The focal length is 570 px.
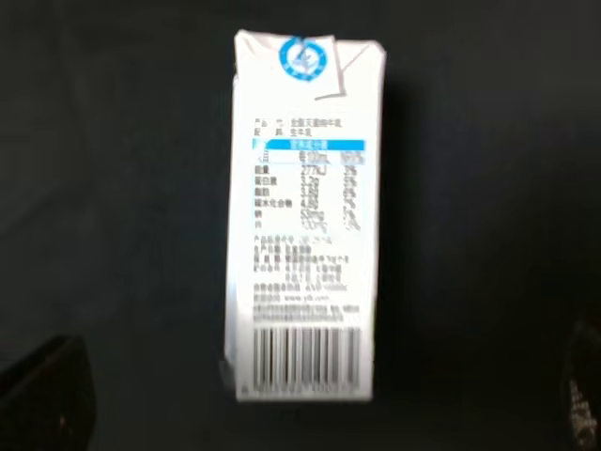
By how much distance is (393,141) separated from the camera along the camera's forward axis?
0.224 meters

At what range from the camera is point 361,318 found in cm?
16.4

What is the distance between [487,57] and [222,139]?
0.353 feet

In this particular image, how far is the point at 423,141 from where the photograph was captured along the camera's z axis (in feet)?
0.739

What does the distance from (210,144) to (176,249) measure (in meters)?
0.043

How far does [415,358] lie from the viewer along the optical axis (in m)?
0.231

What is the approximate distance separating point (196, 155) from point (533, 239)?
138 millimetres

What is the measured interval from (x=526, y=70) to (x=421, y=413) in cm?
14.2

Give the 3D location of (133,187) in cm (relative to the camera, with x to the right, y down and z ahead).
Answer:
(-6.4, -1.4, 22.0)

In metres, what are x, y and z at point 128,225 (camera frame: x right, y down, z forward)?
(-0.066, 0.001, 0.222)

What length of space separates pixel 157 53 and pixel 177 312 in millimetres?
100

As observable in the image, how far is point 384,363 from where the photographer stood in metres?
0.230

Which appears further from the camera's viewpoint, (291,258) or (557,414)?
(557,414)

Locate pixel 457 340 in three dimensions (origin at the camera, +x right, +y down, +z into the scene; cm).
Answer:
(6.4, 4.8, 23.2)

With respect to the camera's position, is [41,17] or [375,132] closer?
[375,132]

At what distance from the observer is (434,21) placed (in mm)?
220

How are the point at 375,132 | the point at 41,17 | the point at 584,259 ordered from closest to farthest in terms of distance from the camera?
the point at 375,132 < the point at 41,17 < the point at 584,259

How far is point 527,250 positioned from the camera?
23.1cm

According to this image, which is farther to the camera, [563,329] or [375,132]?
[563,329]

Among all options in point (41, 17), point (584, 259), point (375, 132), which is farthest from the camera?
point (584, 259)

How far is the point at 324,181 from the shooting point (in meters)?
0.158

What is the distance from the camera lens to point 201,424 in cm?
23.1

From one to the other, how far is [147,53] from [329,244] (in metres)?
0.109
